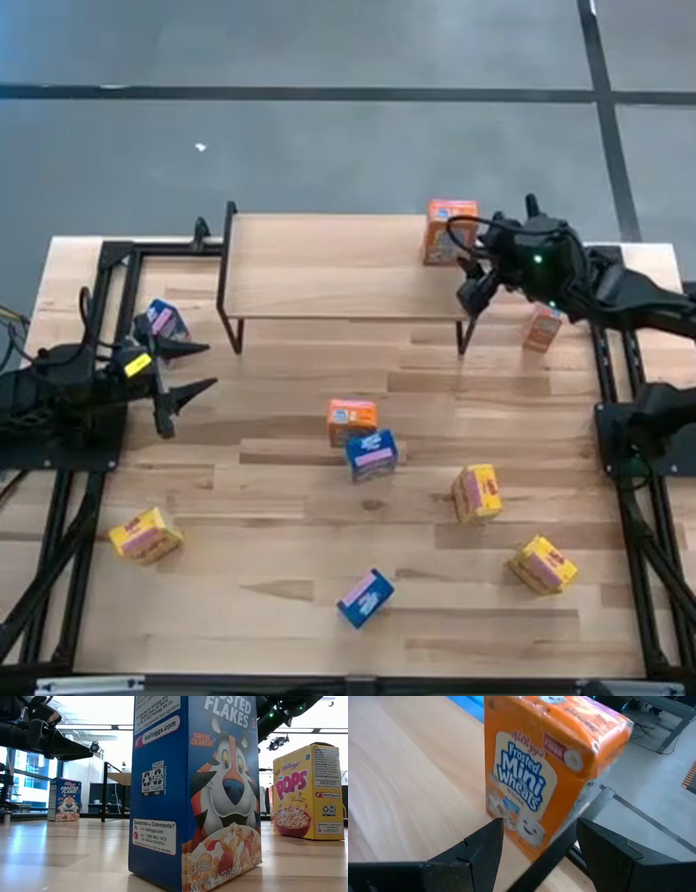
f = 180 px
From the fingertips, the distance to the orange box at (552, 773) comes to 33 millimetres.
